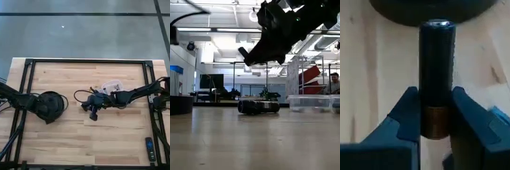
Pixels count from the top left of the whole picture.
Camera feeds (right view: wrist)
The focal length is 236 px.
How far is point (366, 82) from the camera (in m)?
0.245
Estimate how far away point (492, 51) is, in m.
0.248
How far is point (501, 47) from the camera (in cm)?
24.9
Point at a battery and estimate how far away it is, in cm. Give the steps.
Location: (436, 77)
Edge pixels: (430, 138), (438, 19)
Span in the image = √((438 - 430)² + (138 - 19)²) = 119 px
True span ≈ 4.6 cm
Depth = focal length · true span / span in the image = 236 · 4.6 / 119 = 9.1 cm
